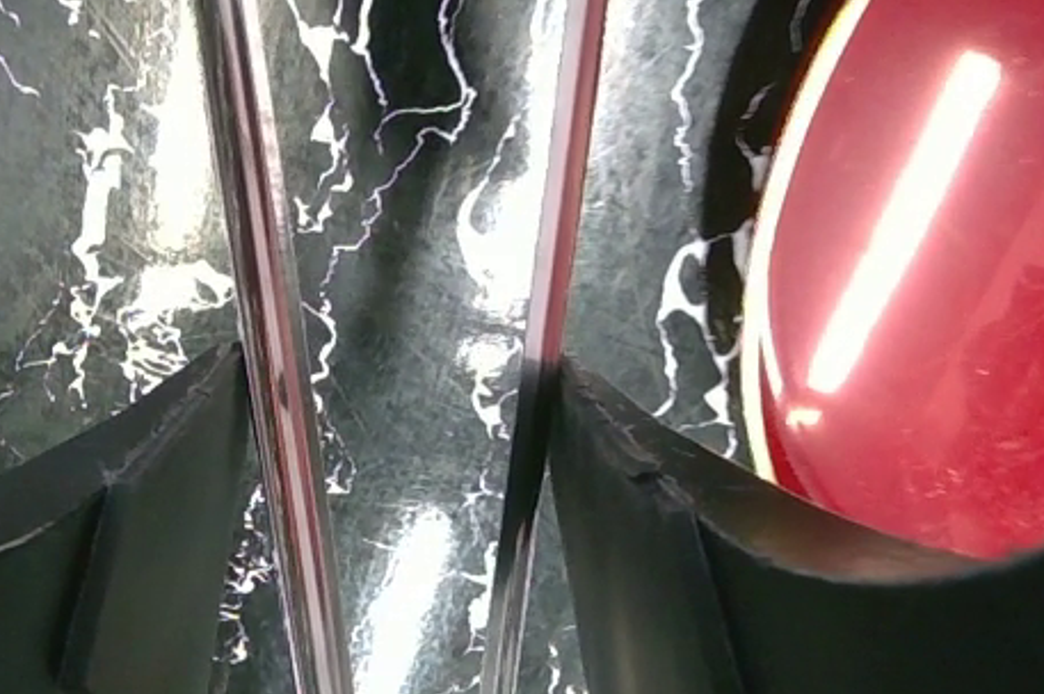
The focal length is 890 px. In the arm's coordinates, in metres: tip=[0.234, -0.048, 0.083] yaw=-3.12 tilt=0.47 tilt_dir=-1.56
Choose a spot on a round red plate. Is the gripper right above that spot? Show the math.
Round red plate: at (942, 334)
Spot straight below the gripper: (400, 226)
Gap right in the picture ≈ 0.138 m
Gap up in the picture ≈ -0.027 m
Picture right, in the arm's axes = (cos(yaw), sin(yaw)) = (cos(-3.12), sin(-3.12)) = (-1.000, -0.022)
Picture up, in the arm's axes = (-sin(yaw), cos(yaw)) = (0.022, -1.000)
Move = gap right × picture right + gap up × picture up = 0.138 × (-1.000, -0.022) + (-0.027) × (0.022, -1.000) = (-0.139, 0.024) m
New position = tip + move = (0.234, -0.048) + (-0.139, 0.024) = (0.095, -0.024) m
Length of the move = √((-0.139)² + 0.024²) = 0.141 m
Lined up (within 0.02 m)? 0.141 ≥ 0.02, so no
